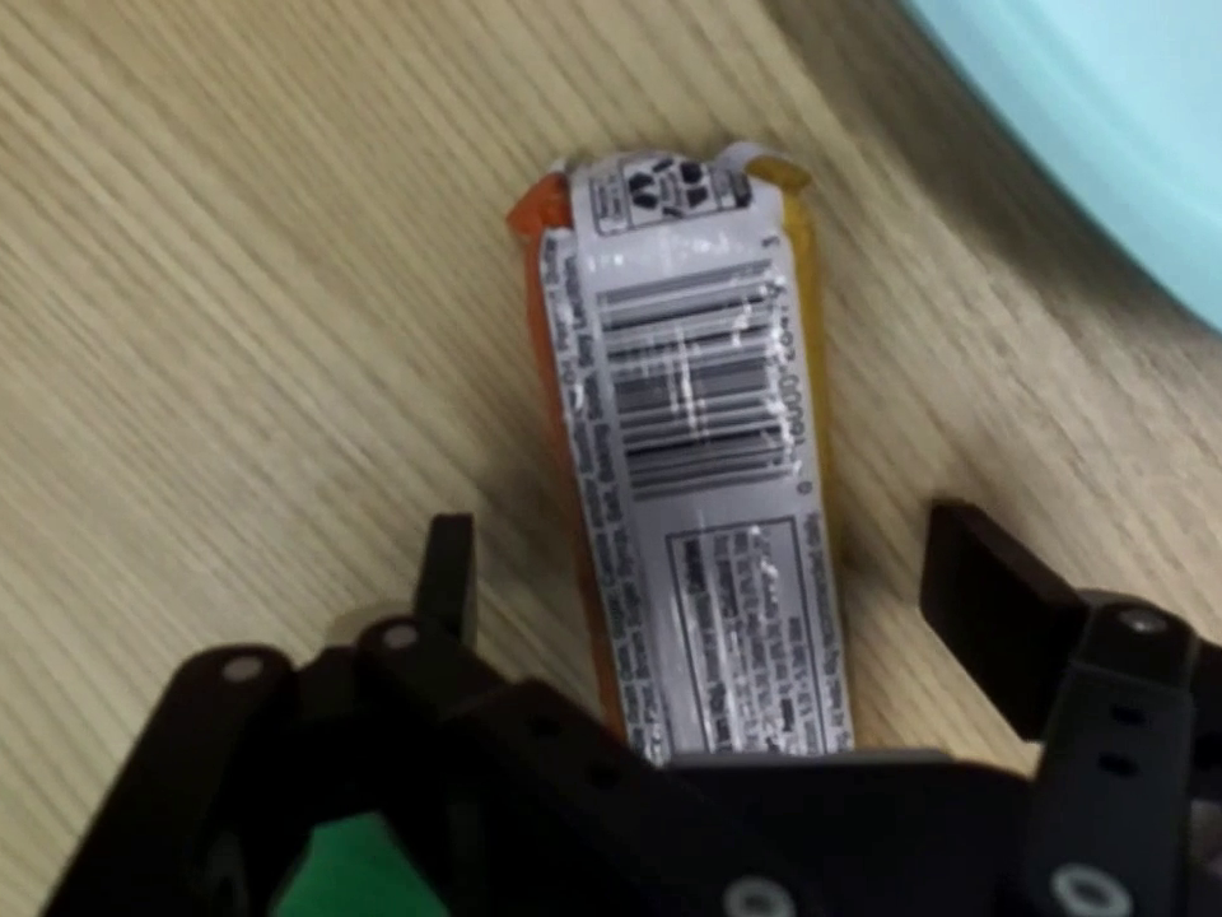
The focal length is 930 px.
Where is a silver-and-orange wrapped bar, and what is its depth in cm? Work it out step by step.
Position in the image: (703, 471)
Edge pixels: (566, 466), (826, 445)
Size in pixels = sqrt((826 - 566)^2 + (466 - 445)^2) = 261 px
Physical size ≈ 3.8 cm
Distance from the camera = focal length * physical size / size in pixels = 930 * 3.8 / 261 = 13.5 cm
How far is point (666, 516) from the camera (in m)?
0.139
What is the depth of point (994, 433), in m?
0.156
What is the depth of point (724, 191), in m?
0.129
